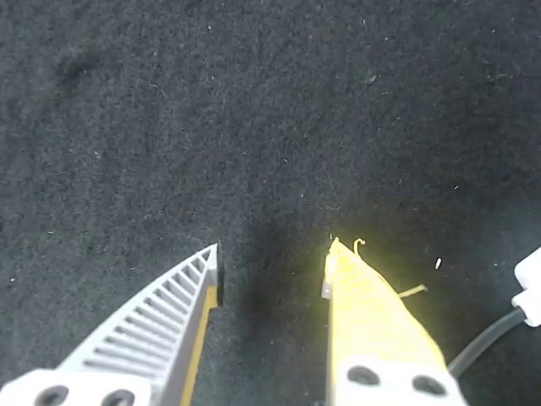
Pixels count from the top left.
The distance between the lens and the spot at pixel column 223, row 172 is 149 millimetres.
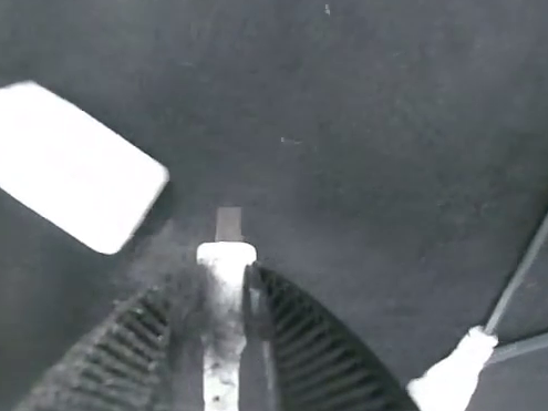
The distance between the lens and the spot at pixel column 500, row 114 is 154 millimetres.
